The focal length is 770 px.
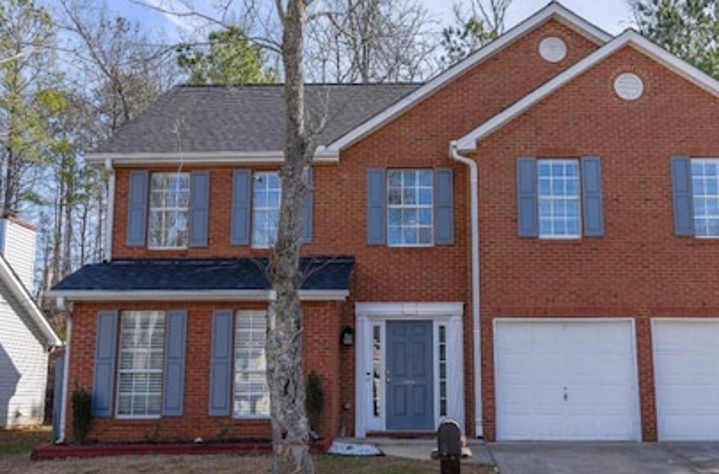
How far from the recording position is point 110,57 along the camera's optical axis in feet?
86.5

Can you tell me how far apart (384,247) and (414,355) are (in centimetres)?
196

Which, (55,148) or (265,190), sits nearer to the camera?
(265,190)

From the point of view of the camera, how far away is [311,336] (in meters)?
12.6

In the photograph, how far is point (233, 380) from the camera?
1292 cm

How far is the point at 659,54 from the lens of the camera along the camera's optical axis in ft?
42.2

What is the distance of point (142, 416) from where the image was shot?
509 inches

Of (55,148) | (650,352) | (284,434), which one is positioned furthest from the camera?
(55,148)

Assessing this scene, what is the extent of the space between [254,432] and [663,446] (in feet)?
21.0

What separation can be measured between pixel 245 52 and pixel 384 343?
5.65 metres

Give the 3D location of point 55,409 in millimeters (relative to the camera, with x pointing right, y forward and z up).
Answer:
(-5139, 13383, -2925)

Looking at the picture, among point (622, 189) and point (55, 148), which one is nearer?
point (622, 189)

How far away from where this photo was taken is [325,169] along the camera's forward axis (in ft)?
45.9

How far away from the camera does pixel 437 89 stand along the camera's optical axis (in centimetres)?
1416

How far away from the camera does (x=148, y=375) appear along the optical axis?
1309 cm

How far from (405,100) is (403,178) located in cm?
140

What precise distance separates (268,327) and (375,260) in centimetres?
586

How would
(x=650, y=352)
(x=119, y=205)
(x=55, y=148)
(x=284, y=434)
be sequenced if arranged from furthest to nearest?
(x=55, y=148) → (x=119, y=205) → (x=650, y=352) → (x=284, y=434)

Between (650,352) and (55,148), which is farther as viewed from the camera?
(55,148)

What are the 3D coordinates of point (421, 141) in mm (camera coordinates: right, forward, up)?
(1127, 13952, 1729)

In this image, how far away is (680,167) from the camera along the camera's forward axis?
12.6m

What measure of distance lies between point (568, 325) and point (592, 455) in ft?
7.82

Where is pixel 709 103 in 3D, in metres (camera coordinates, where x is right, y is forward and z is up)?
(5.92, 12.83, 2.25)
